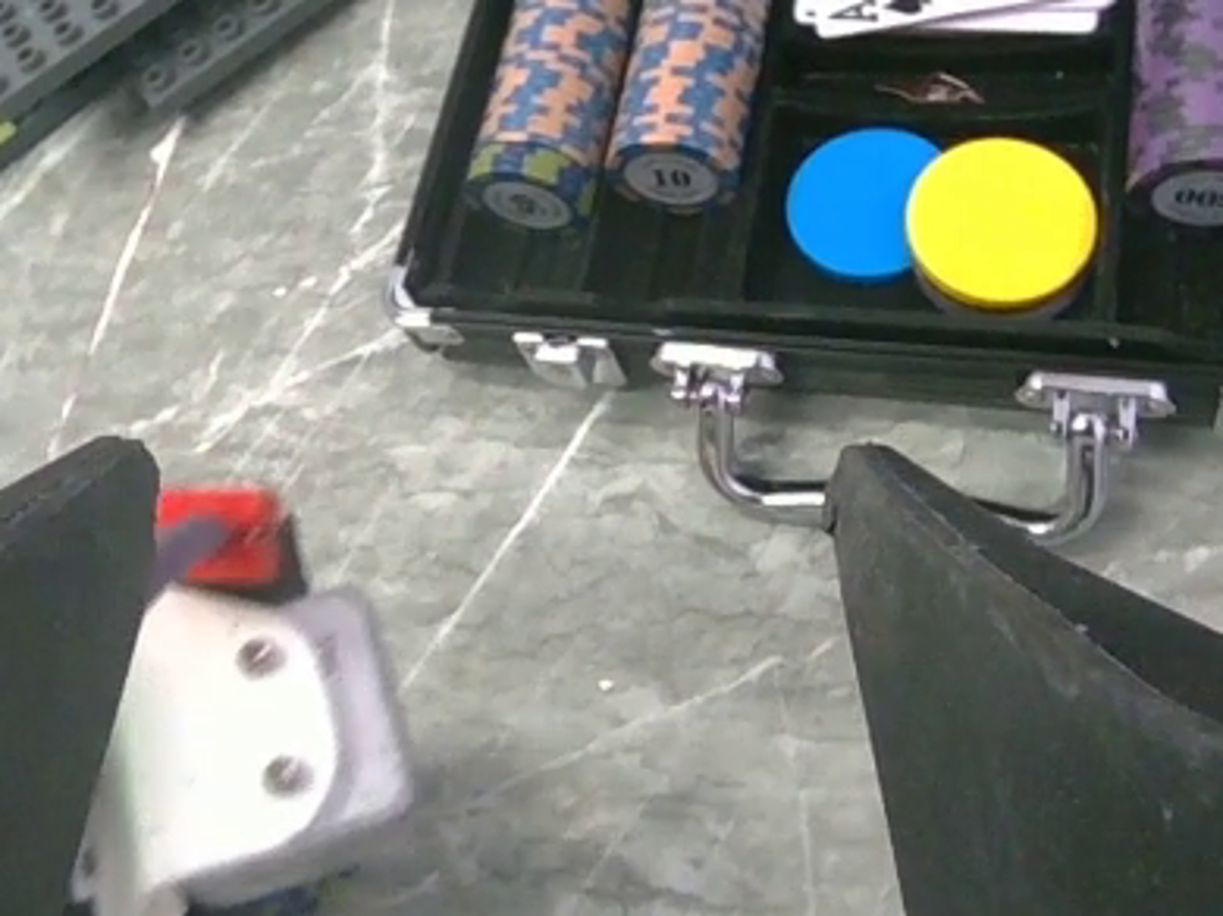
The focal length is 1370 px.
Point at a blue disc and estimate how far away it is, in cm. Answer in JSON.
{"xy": [851, 183], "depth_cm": 40.2}
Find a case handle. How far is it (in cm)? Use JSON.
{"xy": [1099, 409], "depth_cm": 32.7}
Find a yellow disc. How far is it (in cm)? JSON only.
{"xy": [998, 221], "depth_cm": 37.2}
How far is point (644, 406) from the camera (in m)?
0.405
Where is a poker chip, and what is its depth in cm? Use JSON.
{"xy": [675, 158], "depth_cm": 39.5}
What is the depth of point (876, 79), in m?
0.421
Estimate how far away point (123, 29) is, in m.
0.488
